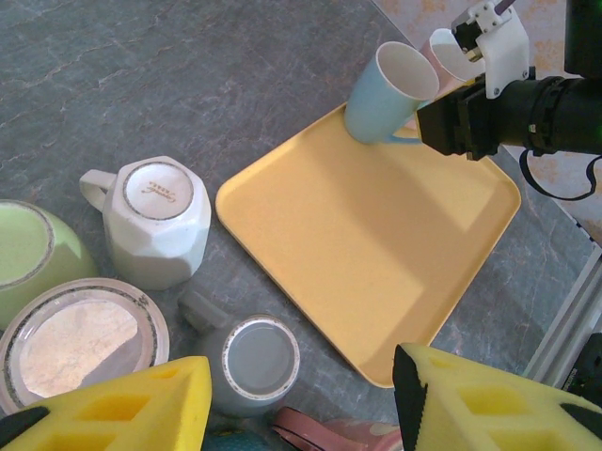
**For my depth test, please say which of pixel column 284, row 62 and pixel column 286, row 435 is the farther object.**
Pixel column 284, row 62.

**Estimate the camera's range to pixel column 390, row 308. (Unit: inches)**
~15.8 inches.

**Which of these two is further from the camera: pixel column 82, row 19, pixel column 601, row 288?**
Pixel column 601, row 288.

**Is pixel column 420, row 223 less than 10 inches away from where the picture was taken? True or false?**
False.

**How far is pixel column 420, row 223 located from pixel column 82, row 19? (Unit: inches)**
~18.4 inches.

**Determine the distance from pixel column 390, row 308 to pixel column 284, row 62. (Unit: inches)**
~13.8 inches.

**For the log: distance between pixel column 286, row 435 and pixel column 601, row 288? (Unit: inches)**
~20.5 inches.

**Depth of pixel column 332, row 398 from the viewer? (Unit: inches)**
~13.6 inches.

